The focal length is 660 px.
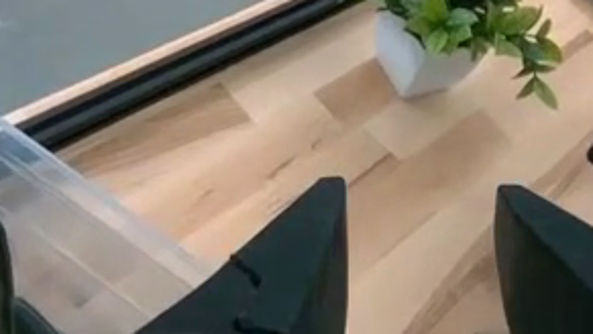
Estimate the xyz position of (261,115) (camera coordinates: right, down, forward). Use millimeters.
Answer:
(-24, -39, 495)

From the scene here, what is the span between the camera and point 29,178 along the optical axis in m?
0.287

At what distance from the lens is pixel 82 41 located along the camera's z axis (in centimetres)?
156.8

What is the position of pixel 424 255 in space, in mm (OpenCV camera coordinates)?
(90, 61, 461)

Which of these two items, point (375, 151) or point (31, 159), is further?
point (375, 151)

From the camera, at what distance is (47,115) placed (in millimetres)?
448

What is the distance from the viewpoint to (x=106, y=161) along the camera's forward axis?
45.3 cm

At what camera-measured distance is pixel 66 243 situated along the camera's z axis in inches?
12.44

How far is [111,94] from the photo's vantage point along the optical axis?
46.3 centimetres

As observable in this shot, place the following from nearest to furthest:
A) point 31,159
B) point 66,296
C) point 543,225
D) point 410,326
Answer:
point 543,225 < point 31,159 < point 66,296 < point 410,326

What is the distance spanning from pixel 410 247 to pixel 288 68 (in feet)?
0.558

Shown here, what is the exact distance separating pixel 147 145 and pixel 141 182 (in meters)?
0.028

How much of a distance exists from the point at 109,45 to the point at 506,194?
1579 mm

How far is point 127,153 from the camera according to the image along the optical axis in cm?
45.9

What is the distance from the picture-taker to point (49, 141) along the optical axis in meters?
0.443

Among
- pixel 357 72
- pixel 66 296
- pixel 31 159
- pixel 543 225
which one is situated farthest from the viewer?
pixel 357 72

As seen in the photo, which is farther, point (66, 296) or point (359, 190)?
point (359, 190)

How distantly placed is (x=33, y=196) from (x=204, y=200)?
16.3cm

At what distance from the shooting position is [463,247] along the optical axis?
1.539 ft

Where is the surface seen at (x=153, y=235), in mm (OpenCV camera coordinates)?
(-58, 27, 284)

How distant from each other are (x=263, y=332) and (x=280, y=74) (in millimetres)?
464

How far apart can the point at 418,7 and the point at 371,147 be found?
12.5 centimetres
